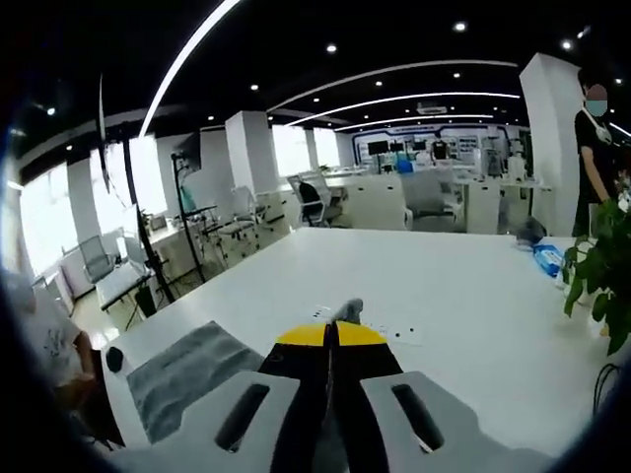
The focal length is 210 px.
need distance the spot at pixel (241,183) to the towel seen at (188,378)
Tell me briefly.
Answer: Estimated: 4.49 meters.
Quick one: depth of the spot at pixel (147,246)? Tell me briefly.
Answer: 0.65 meters or so.
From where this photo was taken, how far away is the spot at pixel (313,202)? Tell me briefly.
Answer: 2.53 meters, roughly.
